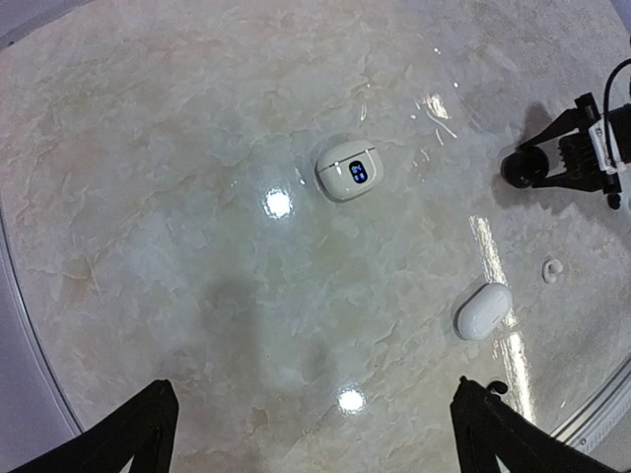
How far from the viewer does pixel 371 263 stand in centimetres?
28.9

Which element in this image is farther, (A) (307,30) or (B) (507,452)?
(A) (307,30)

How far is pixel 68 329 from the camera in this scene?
242mm

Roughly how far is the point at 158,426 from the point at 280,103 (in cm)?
26.5

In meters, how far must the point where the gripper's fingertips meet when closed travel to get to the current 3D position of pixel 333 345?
0.194

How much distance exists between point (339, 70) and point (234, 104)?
10.5cm

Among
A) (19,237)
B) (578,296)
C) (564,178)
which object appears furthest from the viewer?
(578,296)

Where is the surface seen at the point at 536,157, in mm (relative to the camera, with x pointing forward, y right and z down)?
(303, 243, -81)

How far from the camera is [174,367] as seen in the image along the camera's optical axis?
0.257 metres

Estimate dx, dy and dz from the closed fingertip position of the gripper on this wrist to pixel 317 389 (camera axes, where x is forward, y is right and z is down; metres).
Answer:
(0.184, 0.004, 0.088)

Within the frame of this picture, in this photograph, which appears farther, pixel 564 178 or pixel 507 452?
pixel 564 178

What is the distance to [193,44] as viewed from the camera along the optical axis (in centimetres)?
27.3

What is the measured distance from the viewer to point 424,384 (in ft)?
0.959

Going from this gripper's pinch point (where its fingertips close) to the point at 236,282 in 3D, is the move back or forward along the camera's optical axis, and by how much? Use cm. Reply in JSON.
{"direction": "forward", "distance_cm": 17.8}

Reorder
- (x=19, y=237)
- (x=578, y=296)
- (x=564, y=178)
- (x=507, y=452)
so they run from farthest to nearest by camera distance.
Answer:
(x=578, y=296) > (x=564, y=178) > (x=19, y=237) > (x=507, y=452)

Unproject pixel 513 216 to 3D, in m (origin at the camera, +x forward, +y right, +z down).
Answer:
(0.318, 0.216, -0.016)

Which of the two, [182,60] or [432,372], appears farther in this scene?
[432,372]

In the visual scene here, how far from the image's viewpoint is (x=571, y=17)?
373 mm

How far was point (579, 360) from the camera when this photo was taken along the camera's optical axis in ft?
1.087

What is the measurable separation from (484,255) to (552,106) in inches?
9.29

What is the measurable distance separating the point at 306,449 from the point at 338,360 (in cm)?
9.8

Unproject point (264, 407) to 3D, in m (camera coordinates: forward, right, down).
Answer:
(0.268, -0.042, 0.156)

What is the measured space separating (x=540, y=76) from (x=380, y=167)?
297 millimetres

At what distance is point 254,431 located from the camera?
0.265 m

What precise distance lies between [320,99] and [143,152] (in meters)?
0.166

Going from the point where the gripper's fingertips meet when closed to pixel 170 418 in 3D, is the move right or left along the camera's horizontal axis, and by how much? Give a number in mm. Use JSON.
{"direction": "left", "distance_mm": 48}

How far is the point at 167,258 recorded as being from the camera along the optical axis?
262 millimetres
